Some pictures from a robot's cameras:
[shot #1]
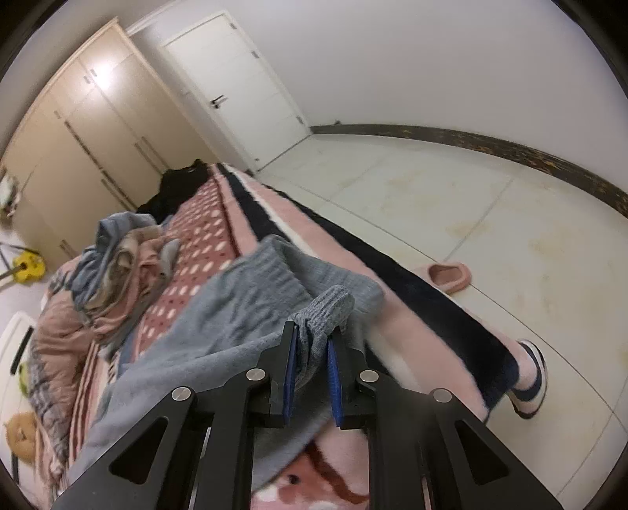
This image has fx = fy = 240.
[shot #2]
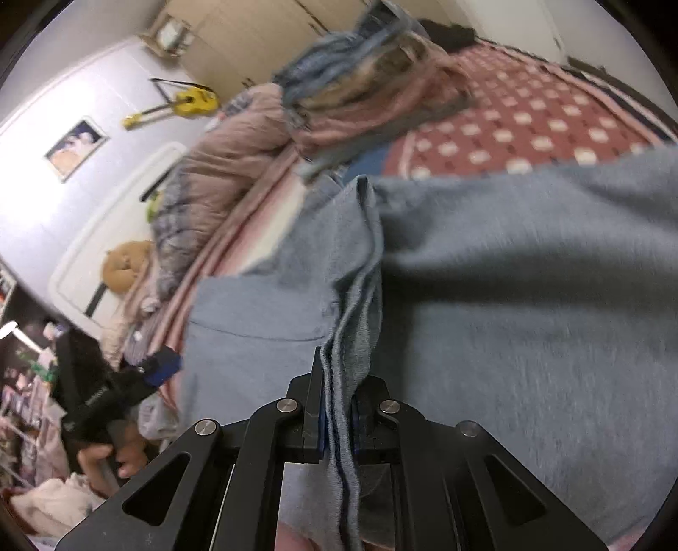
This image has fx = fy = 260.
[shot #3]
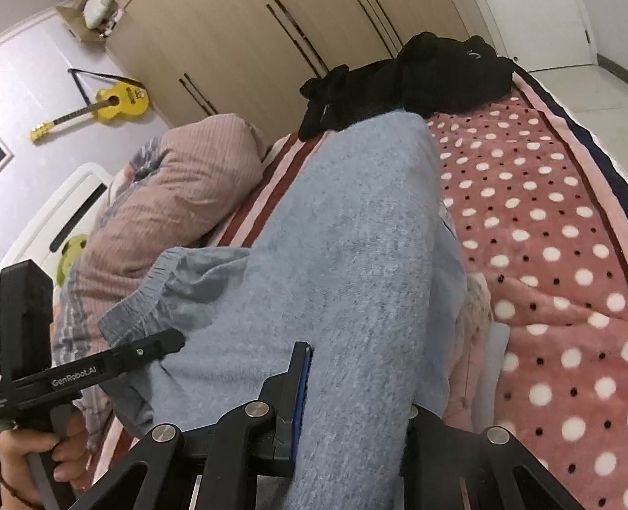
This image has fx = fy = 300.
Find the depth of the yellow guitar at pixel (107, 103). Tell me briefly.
155.3 cm.
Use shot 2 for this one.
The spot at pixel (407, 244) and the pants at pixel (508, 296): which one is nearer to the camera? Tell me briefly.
It's the pants at pixel (508, 296).
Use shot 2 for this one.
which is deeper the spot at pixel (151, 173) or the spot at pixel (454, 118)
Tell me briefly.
The spot at pixel (151, 173) is further away.
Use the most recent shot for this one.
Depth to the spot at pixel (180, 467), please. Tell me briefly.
Somewhere near 5.8 cm.
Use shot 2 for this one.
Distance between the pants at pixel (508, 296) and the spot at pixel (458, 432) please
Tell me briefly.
Somewhere around 6.0 cm.
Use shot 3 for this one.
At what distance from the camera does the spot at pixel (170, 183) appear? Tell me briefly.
Close to 71.0 cm.
